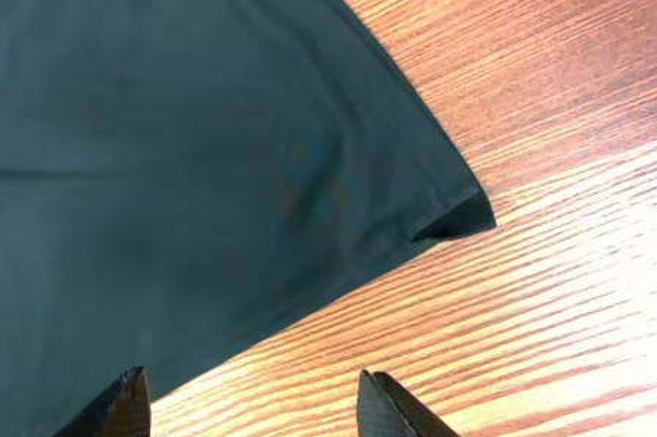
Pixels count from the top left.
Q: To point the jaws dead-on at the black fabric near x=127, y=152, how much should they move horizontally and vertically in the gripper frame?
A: left 9.7 centimeters, down 2.6 centimeters
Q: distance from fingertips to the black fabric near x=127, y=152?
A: 26.8 centimeters
